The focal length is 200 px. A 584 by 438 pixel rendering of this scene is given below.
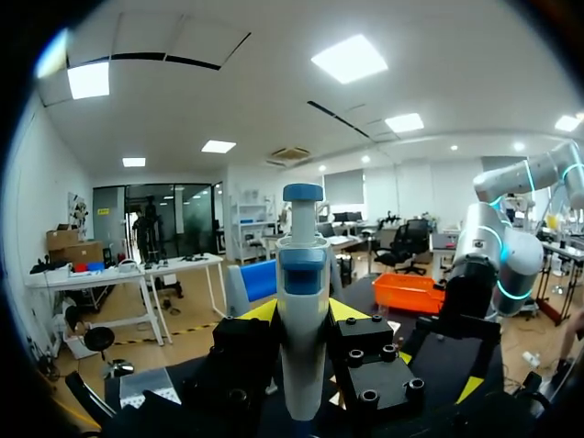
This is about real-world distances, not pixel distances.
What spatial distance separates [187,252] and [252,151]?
140.98 inches

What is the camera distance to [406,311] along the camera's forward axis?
556 mm

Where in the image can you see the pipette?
(302, 301)

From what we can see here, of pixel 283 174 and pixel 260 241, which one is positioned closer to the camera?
pixel 260 241

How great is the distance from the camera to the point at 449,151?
10.987 feet

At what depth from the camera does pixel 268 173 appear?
225.14 inches

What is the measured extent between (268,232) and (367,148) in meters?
3.340

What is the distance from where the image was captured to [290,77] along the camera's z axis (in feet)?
5.779

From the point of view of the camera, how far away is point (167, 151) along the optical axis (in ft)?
11.121

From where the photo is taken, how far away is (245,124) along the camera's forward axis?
113.58 inches

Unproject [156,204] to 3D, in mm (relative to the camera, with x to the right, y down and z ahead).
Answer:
(-3974, -474, 4714)

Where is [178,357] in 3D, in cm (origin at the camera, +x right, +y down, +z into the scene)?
(-98.9, 115.7, 113.3)

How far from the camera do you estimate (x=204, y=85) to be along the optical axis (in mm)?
1697

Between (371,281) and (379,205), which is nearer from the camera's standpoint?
(371,281)

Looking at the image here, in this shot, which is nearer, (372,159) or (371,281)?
(371,281)

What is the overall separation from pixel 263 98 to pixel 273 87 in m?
0.276

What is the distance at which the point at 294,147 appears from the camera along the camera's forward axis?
4154 millimetres

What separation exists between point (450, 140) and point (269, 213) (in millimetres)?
4978
